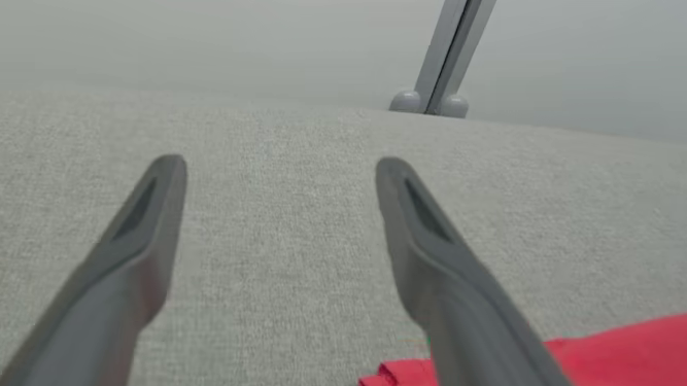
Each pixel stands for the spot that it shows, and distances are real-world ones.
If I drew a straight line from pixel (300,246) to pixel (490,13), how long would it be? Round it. They're about 52 centimeters apart.
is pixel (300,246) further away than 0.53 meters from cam nope
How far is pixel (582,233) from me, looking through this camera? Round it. It's roughly 31 centimeters from the lens.
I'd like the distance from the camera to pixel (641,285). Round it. Depth: 28 centimeters.
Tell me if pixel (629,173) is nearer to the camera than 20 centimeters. nope
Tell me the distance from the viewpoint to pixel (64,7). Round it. It's roughly 56 centimeters from the lens.
